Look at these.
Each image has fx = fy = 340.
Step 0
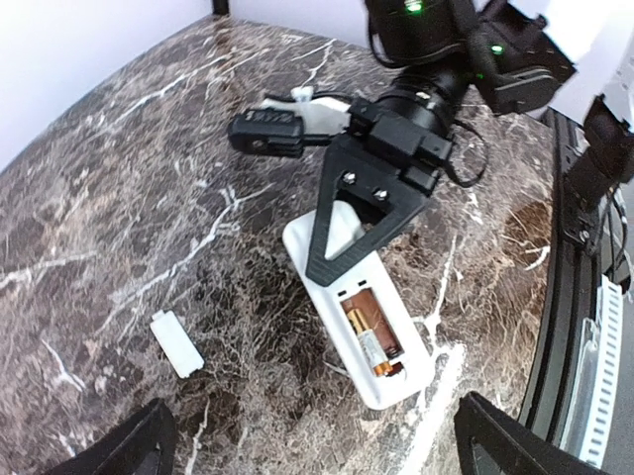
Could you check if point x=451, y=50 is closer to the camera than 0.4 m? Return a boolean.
True
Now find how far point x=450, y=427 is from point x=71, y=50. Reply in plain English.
The vector from point x=71, y=50 to point x=450, y=427 has a length of 0.709 m.
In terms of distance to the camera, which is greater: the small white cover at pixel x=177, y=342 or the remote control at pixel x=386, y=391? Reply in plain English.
Seen from the camera, of the small white cover at pixel x=177, y=342 and the remote control at pixel x=386, y=391 the further one is the small white cover.
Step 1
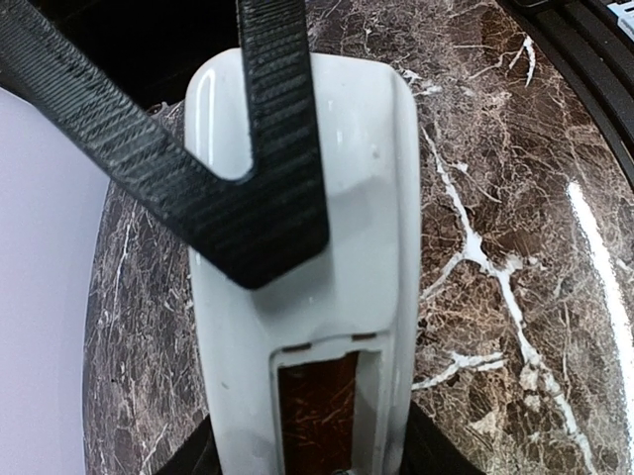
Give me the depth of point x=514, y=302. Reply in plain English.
From the lens, point x=514, y=302 is about 0.166 m away.
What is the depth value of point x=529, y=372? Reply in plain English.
From the viewpoint of this photo, point x=529, y=372 is 0.148 m away.
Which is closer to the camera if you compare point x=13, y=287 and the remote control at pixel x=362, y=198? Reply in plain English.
Between point x=13, y=287 and the remote control at pixel x=362, y=198, the lens is nearest to the remote control at pixel x=362, y=198.
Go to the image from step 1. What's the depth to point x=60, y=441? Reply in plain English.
The camera sees point x=60, y=441 at a depth of 0.394 m.
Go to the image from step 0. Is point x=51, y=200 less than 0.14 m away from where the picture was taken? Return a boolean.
False
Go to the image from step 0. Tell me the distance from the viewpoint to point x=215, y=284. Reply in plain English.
The range from the camera to point x=215, y=284 is 0.288 m.
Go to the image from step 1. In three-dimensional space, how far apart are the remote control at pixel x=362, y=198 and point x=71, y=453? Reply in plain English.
Measured point to point, the remote control at pixel x=362, y=198 and point x=71, y=453 are 0.656 m apart.
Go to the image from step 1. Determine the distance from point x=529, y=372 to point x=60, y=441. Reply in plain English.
distance from point x=529, y=372 to point x=60, y=441 is roughly 0.653 m
